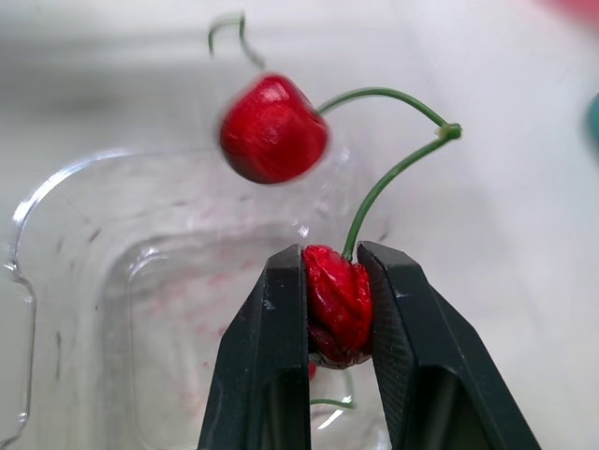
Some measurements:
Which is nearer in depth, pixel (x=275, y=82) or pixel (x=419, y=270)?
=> pixel (x=419, y=270)
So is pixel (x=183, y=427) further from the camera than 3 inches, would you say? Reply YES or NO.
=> YES
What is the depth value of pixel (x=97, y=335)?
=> about 7.7 inches
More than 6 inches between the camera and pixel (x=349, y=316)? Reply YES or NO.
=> NO
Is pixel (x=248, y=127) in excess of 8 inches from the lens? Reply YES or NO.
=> NO
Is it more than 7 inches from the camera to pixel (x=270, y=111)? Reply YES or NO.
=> NO
